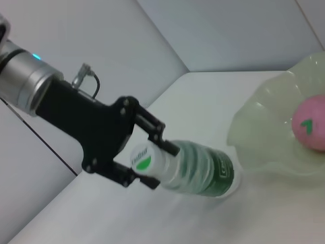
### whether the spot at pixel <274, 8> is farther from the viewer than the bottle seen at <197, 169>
yes

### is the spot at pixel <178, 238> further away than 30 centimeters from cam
yes

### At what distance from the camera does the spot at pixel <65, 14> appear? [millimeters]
I'd estimate 860 millimeters.

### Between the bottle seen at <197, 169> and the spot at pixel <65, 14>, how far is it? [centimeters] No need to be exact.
About 55 centimeters apart.

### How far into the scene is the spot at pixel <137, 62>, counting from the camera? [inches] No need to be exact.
Maybe 37 inches.

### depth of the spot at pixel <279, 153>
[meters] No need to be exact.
About 0.52 meters from the camera.

